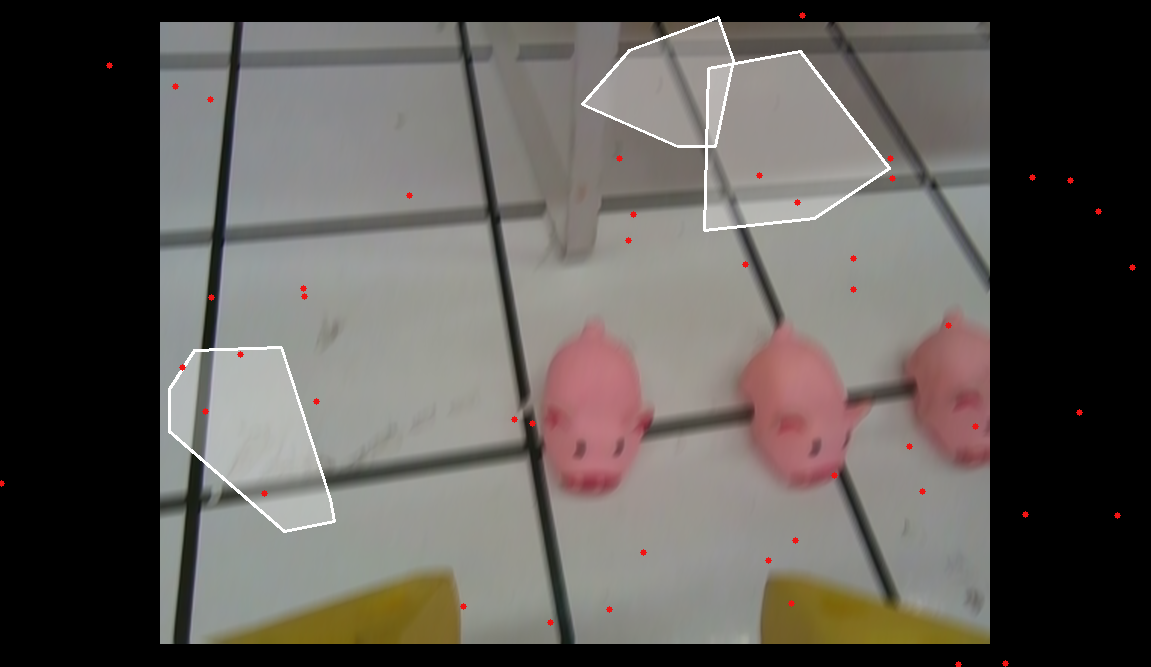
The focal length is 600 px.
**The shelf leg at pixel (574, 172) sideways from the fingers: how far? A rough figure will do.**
left by 1 cm

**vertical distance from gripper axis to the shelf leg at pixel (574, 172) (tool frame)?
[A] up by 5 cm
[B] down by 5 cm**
[A]

